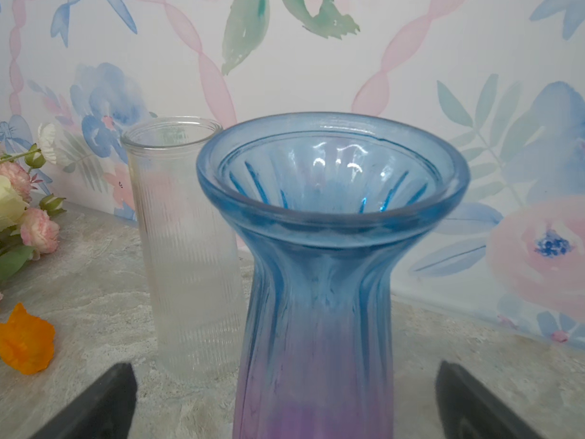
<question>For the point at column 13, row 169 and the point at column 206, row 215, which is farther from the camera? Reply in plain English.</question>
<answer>Of the two, the point at column 13, row 169 and the point at column 206, row 215, the farther is the point at column 13, row 169.</answer>
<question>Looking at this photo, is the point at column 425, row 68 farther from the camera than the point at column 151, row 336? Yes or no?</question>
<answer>no</answer>
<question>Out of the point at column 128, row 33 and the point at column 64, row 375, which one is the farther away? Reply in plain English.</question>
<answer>For the point at column 128, row 33 versus the point at column 64, row 375, the deeper object is the point at column 128, row 33.</answer>
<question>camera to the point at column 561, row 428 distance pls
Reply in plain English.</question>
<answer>The picture puts the point at column 561, row 428 at a depth of 0.263 metres.</answer>
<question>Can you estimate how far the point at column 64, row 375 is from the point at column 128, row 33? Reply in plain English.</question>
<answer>The real-world distance between the point at column 128, row 33 and the point at column 64, row 375 is approximately 0.356 metres.</answer>
